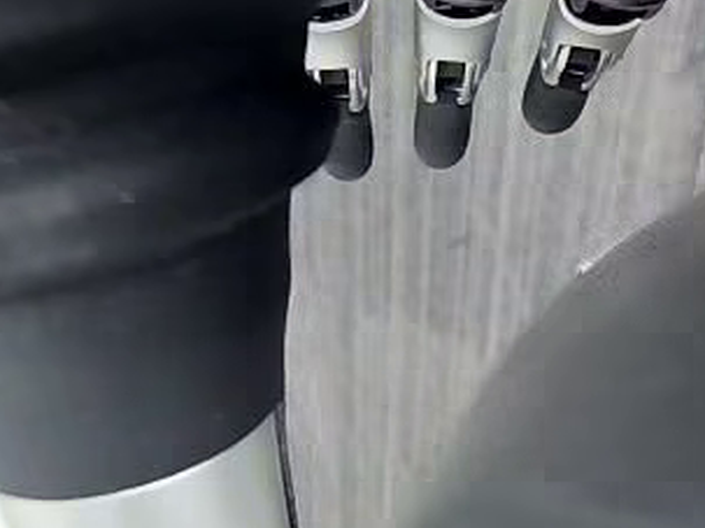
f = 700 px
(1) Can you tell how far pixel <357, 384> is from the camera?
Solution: About 1036 millimeters from the camera.
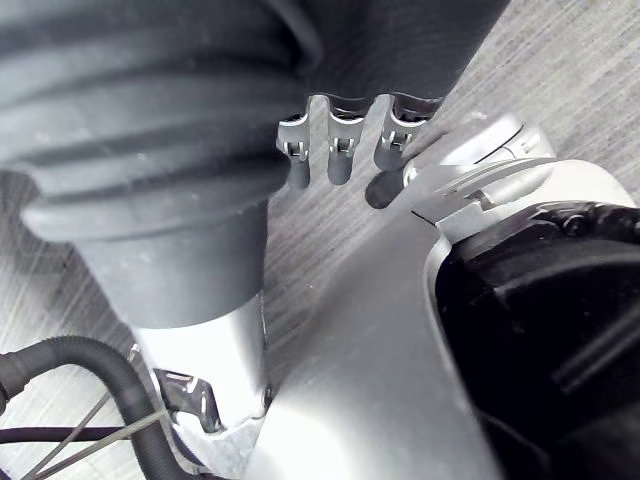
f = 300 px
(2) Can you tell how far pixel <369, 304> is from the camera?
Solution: About 149 millimeters from the camera.
